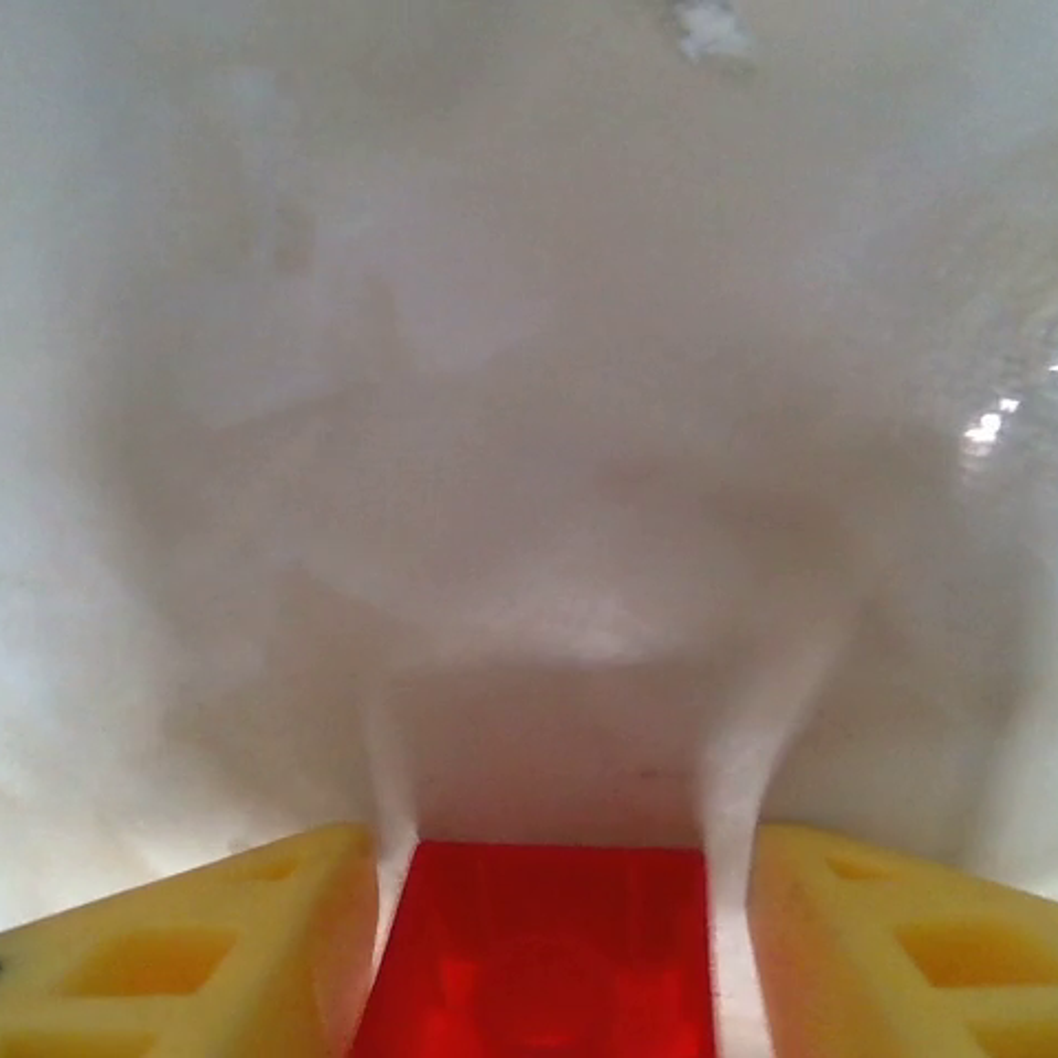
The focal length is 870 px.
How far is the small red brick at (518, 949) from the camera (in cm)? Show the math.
True size ≈ 3.1 cm
Endpoints: (386, 949), (708, 949)
Size in the image = 708 - 386 = 322 px
Depth = focal length × true size / size in the image = 870 × 3.1 / 322 = 8.4 cm
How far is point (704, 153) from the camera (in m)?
0.061
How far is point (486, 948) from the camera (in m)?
0.082
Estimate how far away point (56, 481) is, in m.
0.078
